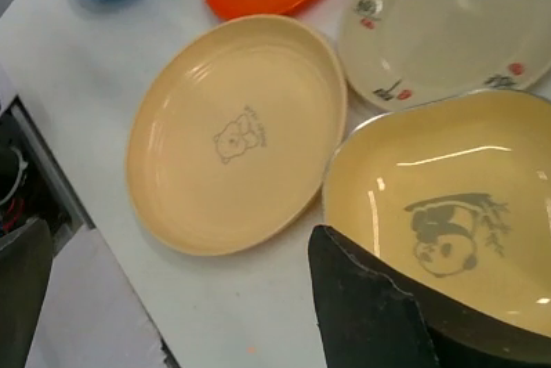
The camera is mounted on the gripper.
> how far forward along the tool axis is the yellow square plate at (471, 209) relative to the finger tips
4.2 inches
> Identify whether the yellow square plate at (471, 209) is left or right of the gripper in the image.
Right
